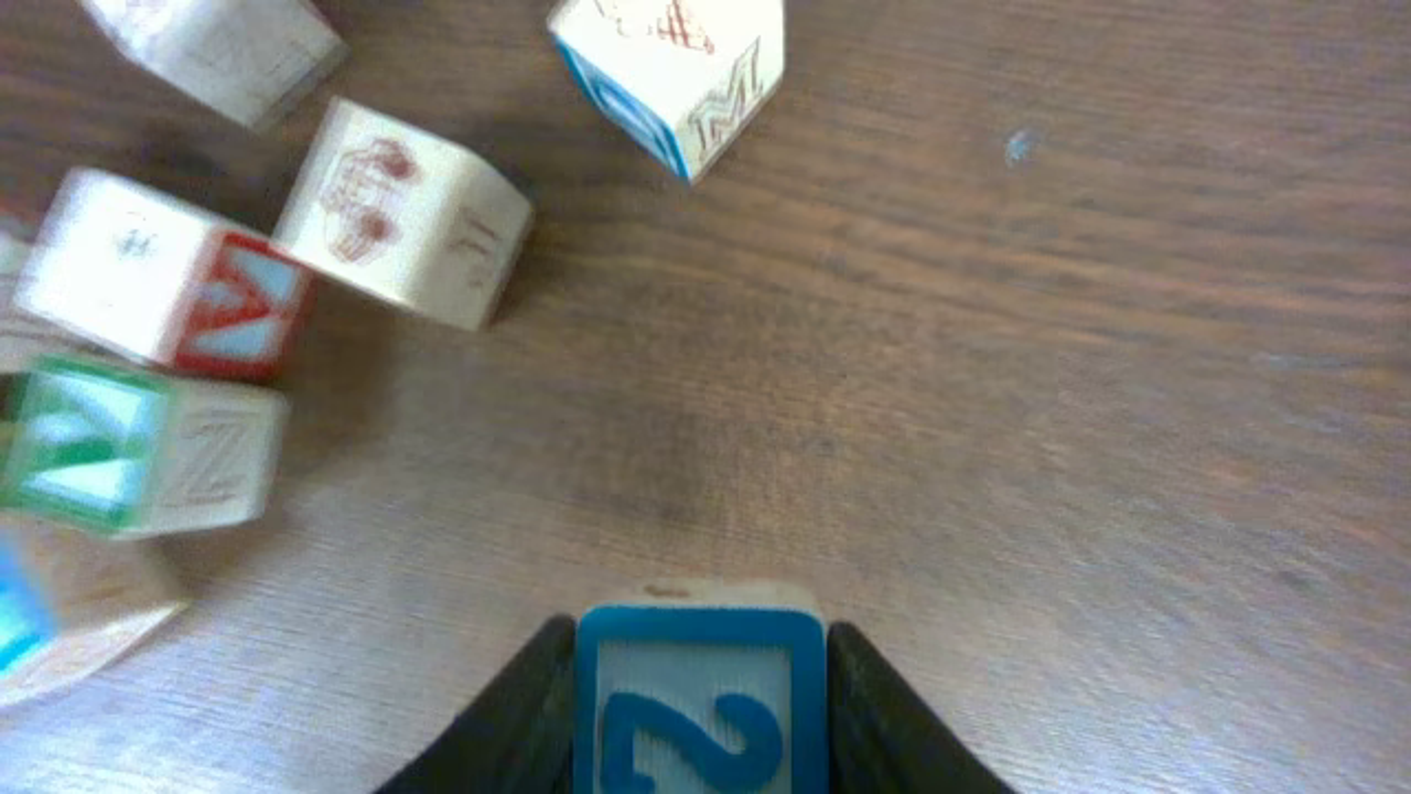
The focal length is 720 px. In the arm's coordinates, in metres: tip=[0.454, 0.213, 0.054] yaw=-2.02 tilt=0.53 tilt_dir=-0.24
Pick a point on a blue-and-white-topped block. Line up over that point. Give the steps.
Blue-and-white-topped block: pixel (702, 653)
Where the gripper would land: (697, 657)
Gap right in the image ~ 0.002 m
Gap up in the image ~ 0.005 m
Image right, in the arm's axes = (cos(yaw), sin(yaw)) = (cos(-2.02), sin(-2.02)) = (-0.434, -0.901)
Image up, in the arm's axes = (-sin(yaw), cos(yaw)) = (0.901, -0.434)
Move = gap right * image right + gap up * image up = 0.002 * (-0.434, -0.901) + 0.005 * (0.901, -0.434) = (0.004, -0.004) m
New position = tip + move = (0.454, 0.213) + (0.004, -0.004) = (0.458, 0.209) m
Distance to move = sqrt(0.004**2 + (-0.004)**2) = 0.006 m
Lined up before the move (within 0.02 m)? 0.006 < 0.02, so yes
